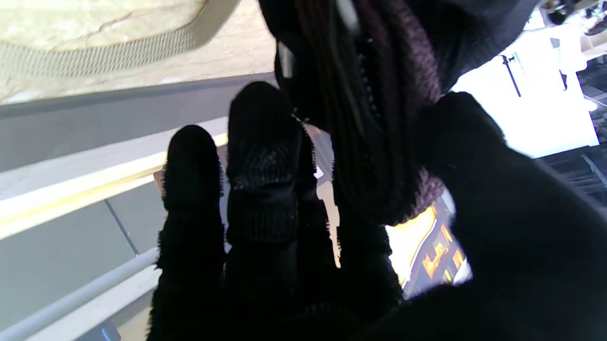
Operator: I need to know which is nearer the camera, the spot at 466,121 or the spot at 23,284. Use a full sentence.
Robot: For the spot at 466,121 versus the spot at 23,284, closer to the camera is the spot at 466,121.
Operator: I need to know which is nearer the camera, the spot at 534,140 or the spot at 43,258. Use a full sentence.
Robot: For the spot at 534,140 versus the spot at 43,258, closer to the camera is the spot at 43,258.
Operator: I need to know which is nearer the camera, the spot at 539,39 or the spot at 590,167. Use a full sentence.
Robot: For the spot at 539,39 versus the spot at 590,167, closer to the camera is the spot at 539,39.
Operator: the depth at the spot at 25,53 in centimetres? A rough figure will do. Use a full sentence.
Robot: The image puts the spot at 25,53 at a depth of 25 centimetres.
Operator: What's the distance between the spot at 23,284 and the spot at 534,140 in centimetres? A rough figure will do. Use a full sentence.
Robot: From the spot at 23,284 to the spot at 534,140 it is 464 centimetres.
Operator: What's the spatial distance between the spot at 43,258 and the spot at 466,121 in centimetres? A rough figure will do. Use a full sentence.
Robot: A straight line from the spot at 43,258 to the spot at 466,121 would be 41 centimetres long.
